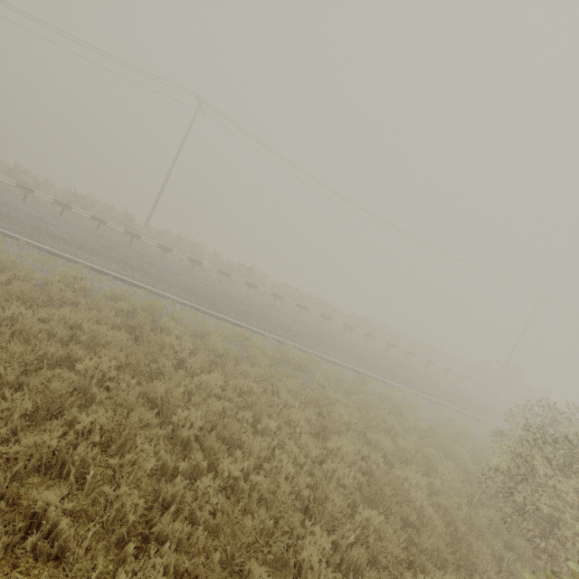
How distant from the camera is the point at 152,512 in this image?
3.47m

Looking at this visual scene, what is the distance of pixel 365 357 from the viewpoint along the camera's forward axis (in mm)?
17031

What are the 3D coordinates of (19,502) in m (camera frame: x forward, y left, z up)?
(3.30, 3.08, -2.43)

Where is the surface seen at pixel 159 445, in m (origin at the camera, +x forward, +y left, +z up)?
(4.65, 2.08, -2.51)

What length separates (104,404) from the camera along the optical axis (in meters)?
5.04

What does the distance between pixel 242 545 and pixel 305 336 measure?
38.4 feet

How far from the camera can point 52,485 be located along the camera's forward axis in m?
3.62

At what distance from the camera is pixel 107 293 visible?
9211mm

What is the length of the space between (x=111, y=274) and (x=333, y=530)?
1104cm

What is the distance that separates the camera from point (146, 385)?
5.87 meters

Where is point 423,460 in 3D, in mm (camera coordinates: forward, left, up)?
(7805, -3622, -4597)

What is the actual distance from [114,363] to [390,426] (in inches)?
314

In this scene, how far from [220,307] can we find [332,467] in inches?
364

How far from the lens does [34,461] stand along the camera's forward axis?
11.8 feet

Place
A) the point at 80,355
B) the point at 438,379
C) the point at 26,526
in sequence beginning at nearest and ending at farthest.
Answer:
the point at 26,526
the point at 80,355
the point at 438,379

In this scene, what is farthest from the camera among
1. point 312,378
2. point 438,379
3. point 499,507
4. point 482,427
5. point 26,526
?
point 438,379

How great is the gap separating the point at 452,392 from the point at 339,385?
474 inches

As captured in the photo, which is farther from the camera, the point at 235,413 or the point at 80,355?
the point at 235,413

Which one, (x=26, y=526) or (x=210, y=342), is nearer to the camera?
(x=26, y=526)

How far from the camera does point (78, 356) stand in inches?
229

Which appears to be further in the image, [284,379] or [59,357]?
[284,379]

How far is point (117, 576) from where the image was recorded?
2879mm
